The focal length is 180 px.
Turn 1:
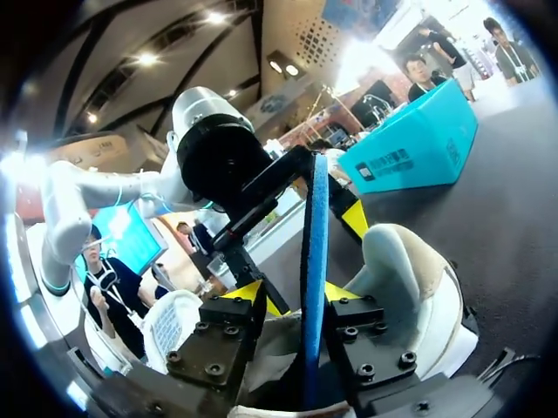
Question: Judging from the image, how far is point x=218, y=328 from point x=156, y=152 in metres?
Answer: 6.20

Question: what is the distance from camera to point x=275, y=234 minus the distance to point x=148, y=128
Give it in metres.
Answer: -3.00

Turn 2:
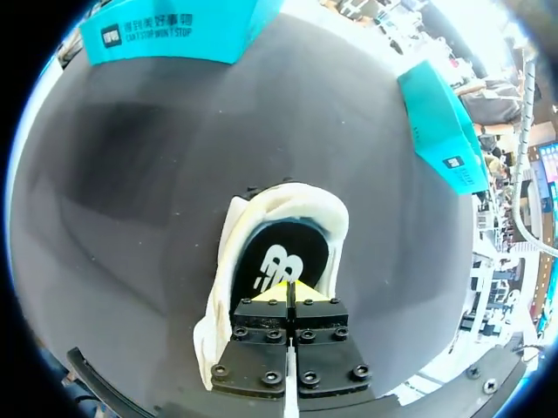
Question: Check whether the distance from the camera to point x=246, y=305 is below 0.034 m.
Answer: nope

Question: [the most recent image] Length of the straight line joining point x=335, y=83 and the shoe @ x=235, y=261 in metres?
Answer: 0.34

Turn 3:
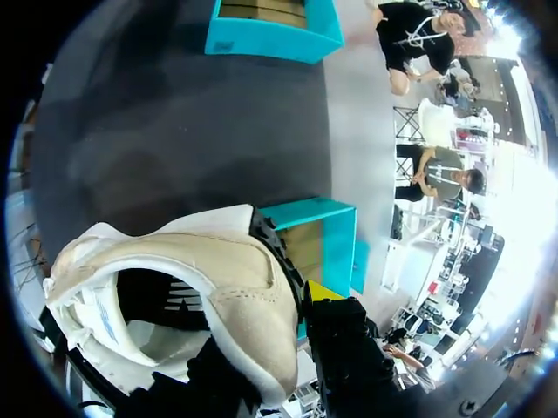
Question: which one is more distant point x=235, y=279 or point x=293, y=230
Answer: point x=293, y=230

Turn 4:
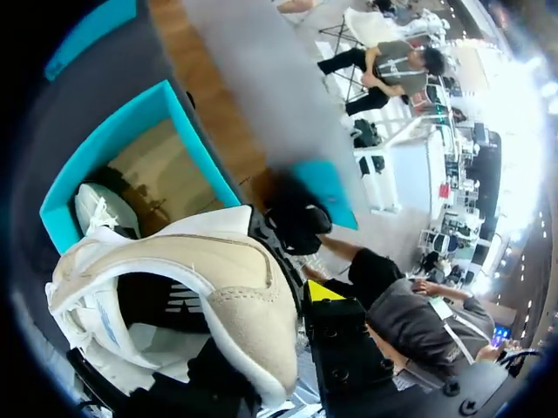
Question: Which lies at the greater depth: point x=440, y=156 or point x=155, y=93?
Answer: point x=440, y=156

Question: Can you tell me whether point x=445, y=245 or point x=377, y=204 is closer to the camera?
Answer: point x=377, y=204

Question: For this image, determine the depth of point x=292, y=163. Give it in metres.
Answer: 0.96

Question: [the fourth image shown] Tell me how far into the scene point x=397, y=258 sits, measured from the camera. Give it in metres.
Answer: 2.98

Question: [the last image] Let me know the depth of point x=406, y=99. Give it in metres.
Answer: 2.24

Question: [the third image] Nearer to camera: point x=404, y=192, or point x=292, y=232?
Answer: point x=292, y=232

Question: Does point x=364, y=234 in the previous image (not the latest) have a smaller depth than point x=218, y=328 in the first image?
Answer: nope

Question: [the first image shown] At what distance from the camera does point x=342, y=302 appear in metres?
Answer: 0.08

